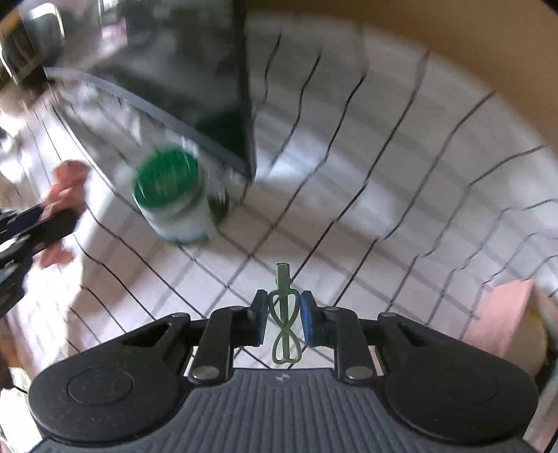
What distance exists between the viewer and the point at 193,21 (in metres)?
0.11

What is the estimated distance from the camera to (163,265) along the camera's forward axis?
0.28 meters

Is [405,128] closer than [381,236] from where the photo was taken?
Yes

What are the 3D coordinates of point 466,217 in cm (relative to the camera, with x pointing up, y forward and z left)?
(2.0, 22.0, -18.9)

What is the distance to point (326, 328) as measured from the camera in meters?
0.09

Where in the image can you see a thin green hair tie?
[284, 314]

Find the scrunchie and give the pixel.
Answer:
(66, 188)

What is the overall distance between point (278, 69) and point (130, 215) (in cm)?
24.0

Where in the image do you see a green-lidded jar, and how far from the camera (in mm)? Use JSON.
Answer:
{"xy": [174, 199], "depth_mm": 216}

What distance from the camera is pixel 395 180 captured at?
0.742 feet

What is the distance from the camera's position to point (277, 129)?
0.28 meters

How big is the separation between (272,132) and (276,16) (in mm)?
137

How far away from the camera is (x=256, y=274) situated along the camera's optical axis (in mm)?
268

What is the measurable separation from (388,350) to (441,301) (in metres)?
0.23

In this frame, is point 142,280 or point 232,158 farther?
point 142,280

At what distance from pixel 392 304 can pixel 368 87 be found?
216mm

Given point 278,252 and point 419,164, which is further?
point 278,252

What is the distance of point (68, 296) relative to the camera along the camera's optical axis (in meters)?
0.27

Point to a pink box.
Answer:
(502, 317)

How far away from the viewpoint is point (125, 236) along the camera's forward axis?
0.904 ft

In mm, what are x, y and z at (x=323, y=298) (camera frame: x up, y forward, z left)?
(-63, 254, -41)
